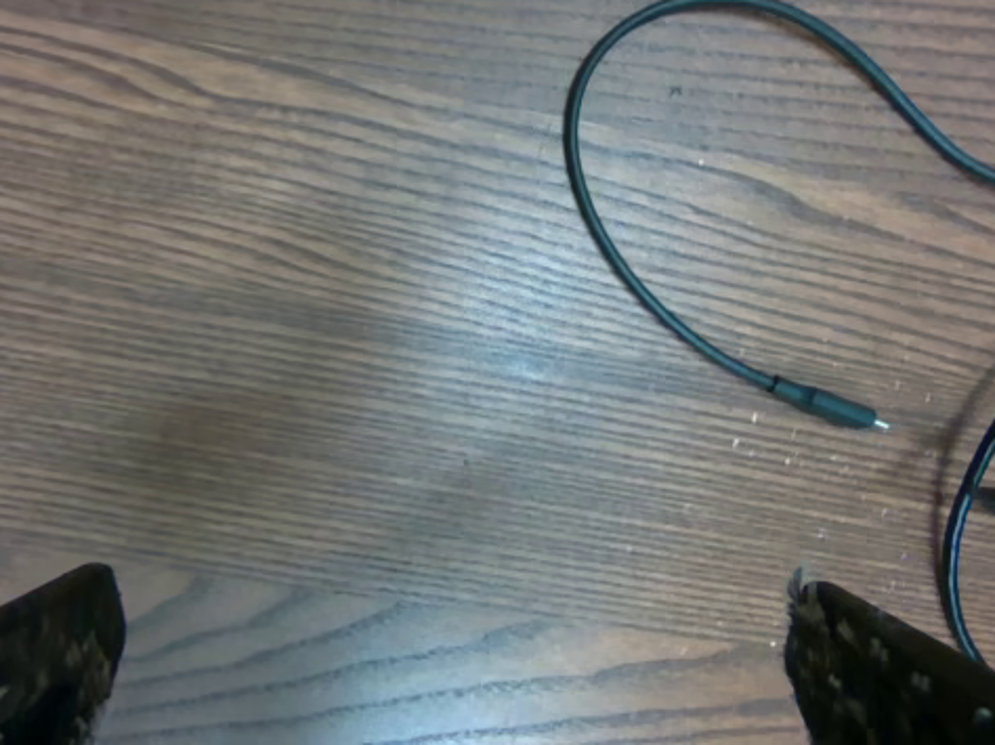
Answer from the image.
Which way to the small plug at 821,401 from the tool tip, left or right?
right
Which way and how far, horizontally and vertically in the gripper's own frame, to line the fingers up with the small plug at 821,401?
11.9 centimeters to the right, 3.8 centimeters down
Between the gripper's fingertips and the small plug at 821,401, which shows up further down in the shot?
the gripper's fingertips
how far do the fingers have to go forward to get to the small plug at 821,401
12.9 centimeters
